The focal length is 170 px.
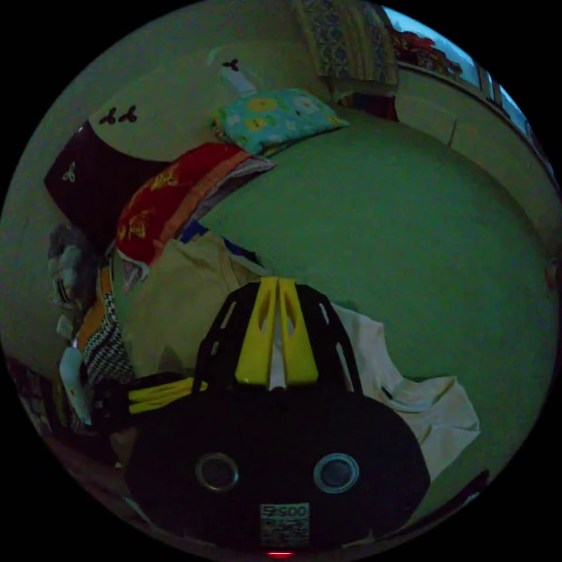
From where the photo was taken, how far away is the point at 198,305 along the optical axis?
1.151ft

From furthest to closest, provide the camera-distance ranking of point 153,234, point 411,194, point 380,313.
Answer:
point 153,234 > point 411,194 > point 380,313

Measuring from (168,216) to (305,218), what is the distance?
0.566 metres

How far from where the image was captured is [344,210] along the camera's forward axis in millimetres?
442

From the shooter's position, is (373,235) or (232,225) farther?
(232,225)

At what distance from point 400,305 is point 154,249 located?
33.75 inches

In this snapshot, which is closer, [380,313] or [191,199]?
[380,313]

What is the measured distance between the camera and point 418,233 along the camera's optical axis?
14.01 inches

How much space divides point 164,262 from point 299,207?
1.465 feet

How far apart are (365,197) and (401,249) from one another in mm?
214

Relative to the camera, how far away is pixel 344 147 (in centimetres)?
61.1

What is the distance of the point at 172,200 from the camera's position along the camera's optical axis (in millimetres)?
556

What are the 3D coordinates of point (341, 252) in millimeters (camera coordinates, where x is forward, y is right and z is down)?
(388, 147, -85)

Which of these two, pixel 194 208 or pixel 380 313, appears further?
pixel 194 208

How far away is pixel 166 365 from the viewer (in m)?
0.336

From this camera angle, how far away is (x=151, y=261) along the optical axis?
0.570m

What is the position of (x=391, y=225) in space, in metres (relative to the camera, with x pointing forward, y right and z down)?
(0.386, 0.306, -0.171)

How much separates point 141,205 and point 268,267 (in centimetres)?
68.7

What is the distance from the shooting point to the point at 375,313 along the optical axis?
311mm

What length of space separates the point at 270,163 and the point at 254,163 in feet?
0.239

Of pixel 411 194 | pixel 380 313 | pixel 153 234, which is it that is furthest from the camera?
pixel 153 234

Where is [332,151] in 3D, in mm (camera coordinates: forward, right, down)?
(609, 240, -634)

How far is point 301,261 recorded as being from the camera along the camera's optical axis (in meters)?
0.404
